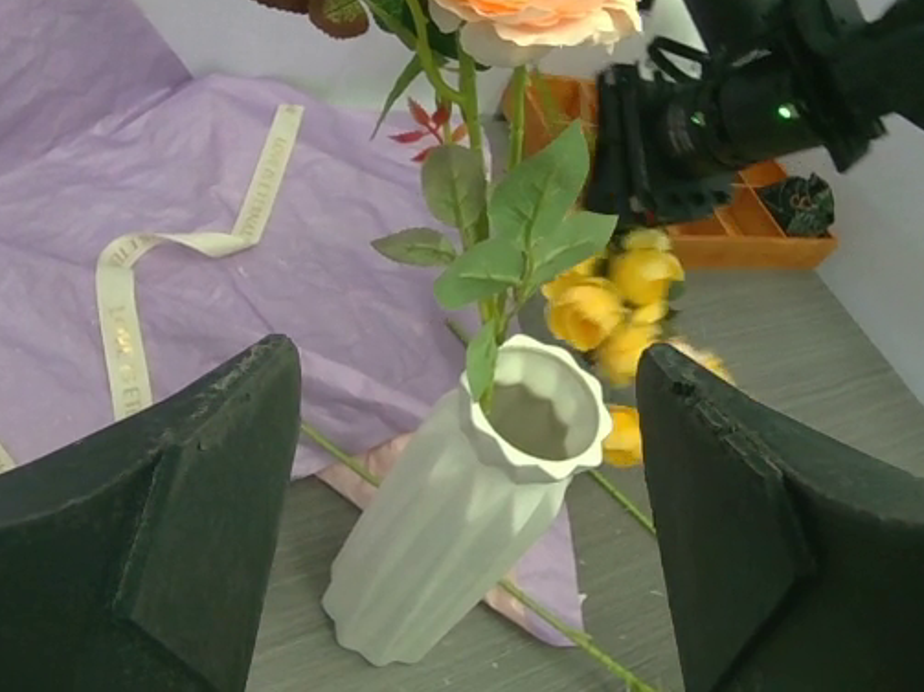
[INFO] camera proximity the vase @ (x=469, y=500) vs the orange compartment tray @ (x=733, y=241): The vase.
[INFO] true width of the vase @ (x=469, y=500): 0.07m.
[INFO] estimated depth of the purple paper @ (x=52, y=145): 0.60m.
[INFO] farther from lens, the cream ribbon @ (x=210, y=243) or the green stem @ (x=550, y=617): The cream ribbon.
